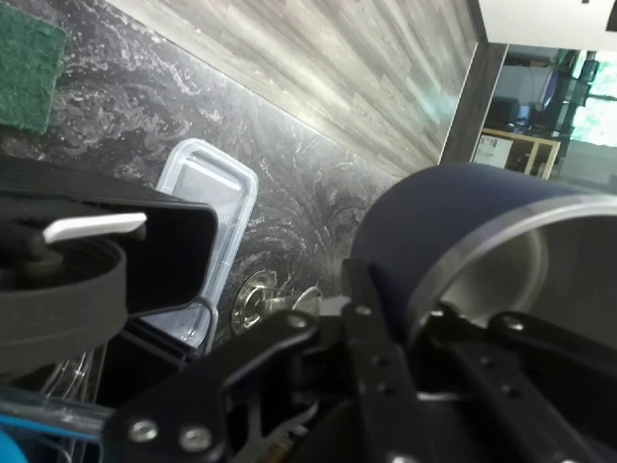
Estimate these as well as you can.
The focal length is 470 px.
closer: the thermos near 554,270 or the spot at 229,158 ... thermos near 554,270
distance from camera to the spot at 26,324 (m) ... 0.12
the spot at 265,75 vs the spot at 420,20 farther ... spot at 420,20
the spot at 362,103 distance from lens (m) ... 2.92
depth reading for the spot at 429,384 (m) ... 0.12
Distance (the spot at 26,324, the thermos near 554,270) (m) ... 0.19
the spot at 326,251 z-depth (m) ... 0.85
